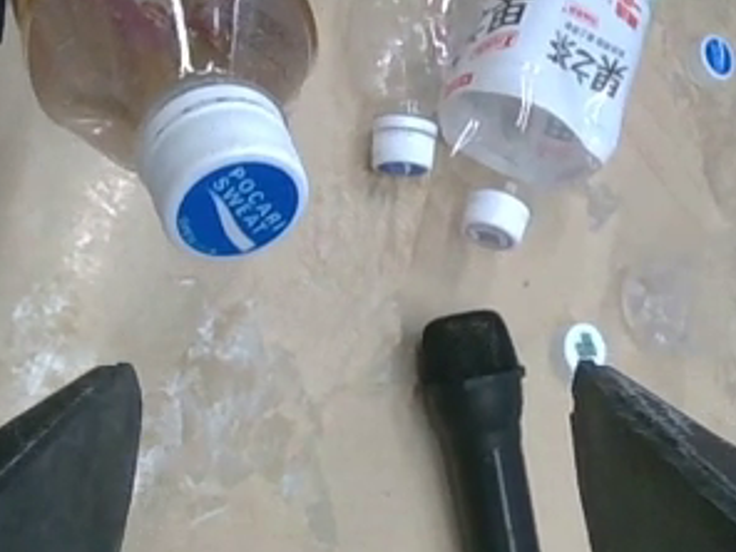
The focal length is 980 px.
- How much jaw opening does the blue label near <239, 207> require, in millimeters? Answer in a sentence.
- The blue label near <239, 207> is roughly 23 mm across.
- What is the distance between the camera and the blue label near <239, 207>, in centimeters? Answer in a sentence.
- The distance between the lens and the blue label near <239, 207> is 19 cm.
